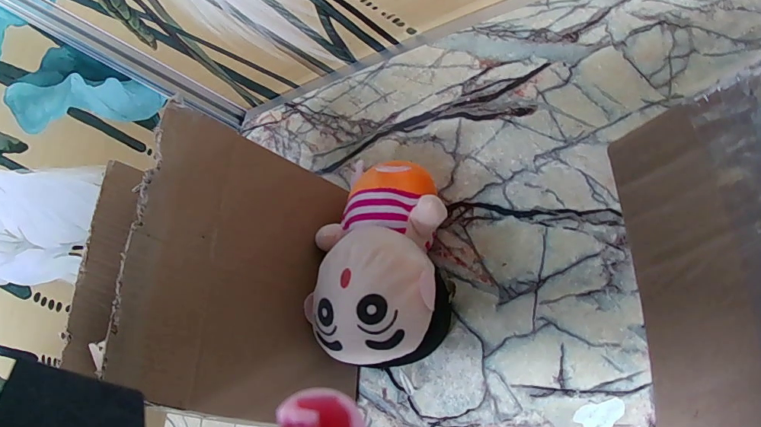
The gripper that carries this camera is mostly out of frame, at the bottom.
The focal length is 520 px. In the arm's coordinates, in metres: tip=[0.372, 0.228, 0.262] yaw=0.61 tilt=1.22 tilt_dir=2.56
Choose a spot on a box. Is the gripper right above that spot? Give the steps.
Box: at (733, 267)
Spot straight below the gripper: (344, 420)
Offset right in the image ~ 0.075 m
Offset up in the image ~ 0.028 m
Image right, in the arm's axes = (cos(yaw), sin(yaw)) = (cos(0.61), sin(0.61)) = (0.820, 0.573)
Image up, in the arm's axes = (-sin(yaw), cos(yaw)) = (-0.573, 0.820)
Move = offset right * image right + offset up * image up = 0.075 * (0.820, 0.573) + 0.028 * (-0.573, 0.820) = (0.045, 0.066) m
Target = tip + move = (0.372, 0.228) + (0.045, 0.066) = (0.417, 0.294) m
Length of the move = sqrt(0.045**2 + 0.066**2) = 0.080 m
Lined up (within 0.02 m)? 0.080 >= 0.02, so no
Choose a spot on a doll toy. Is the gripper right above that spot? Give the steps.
Doll toy: at (374, 296)
Spot straight below the gripper: (344, 420)
Offset right in the image ~ -0.149 m (as if seen from straight overhead; perspective puts the point's pixel right of the landing spot)
Offset up in the image ~ 0.106 m
Image right, in the arm's axes = (cos(yaw), sin(yaw)) = (cos(0.61), sin(0.61)) = (0.820, 0.573)
Image up, in the arm's axes = (-sin(yaw), cos(yaw)) = (-0.573, 0.820)
Move = offset right * image right + offset up * image up = -0.149 * (0.820, 0.573) + 0.106 * (-0.573, 0.820) = (-0.183, 0.002) m
Target = tip + move = (0.372, 0.228) + (-0.183, 0.002) = (0.189, 0.230) m
Length of the move = sqrt((-0.183)**2 + 0.002**2) = 0.183 m
Lined up (within 0.02 m)? 0.183 >= 0.02, so no
